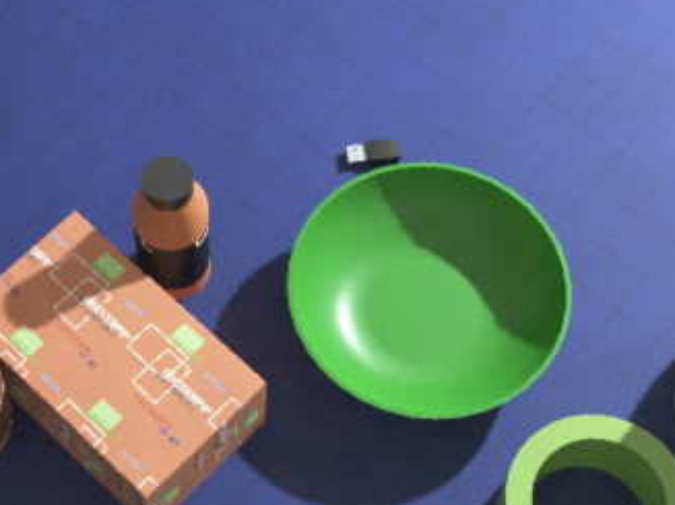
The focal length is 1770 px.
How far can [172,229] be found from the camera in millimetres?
1024

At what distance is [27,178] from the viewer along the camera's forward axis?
113.6 cm

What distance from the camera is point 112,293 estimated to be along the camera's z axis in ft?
3.392

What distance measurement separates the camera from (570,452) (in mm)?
1043

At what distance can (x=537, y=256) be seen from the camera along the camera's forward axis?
110.0cm

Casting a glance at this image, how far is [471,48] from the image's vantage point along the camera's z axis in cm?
119.6

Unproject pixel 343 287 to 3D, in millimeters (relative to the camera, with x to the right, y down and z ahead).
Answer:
(4, 22, 1105)

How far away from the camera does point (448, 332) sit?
109.8cm

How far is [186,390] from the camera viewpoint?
100.9cm

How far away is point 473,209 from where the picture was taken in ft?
3.666
